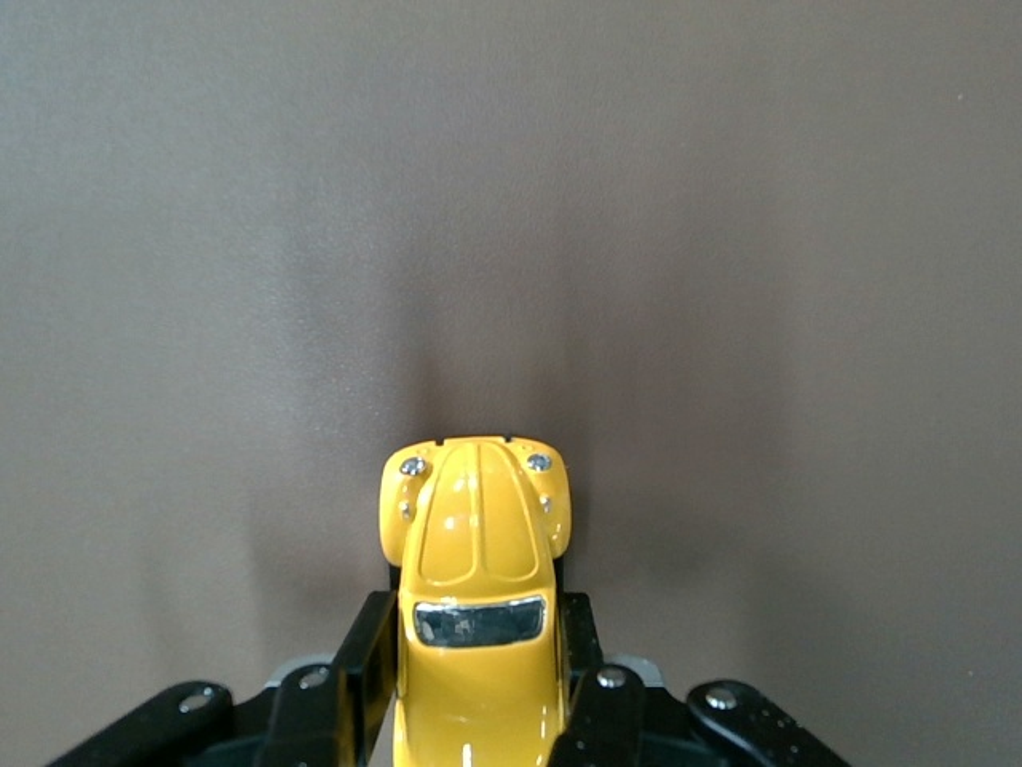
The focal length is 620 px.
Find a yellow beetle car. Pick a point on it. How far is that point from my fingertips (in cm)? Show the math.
Where the fingertips would meet: pixel (477, 624), depth ≈ 16.4 cm
Yellow beetle car: pixel (473, 507), depth ≈ 14.4 cm
Ahead = object depth - fingertip depth = 14.4 - 16.4 = -2.0 cm
Right of the fingertips ≈ 0.0 cm
Down from the fingertips ≈ -3.5 cm
Straight-line distance = √(ahead² + right² + down²) = √((-2.0)² + 0.0² + (-3.5)²) = 4.0 cm
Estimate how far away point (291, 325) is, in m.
0.162
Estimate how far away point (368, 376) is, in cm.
16.6
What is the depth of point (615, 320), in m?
0.171
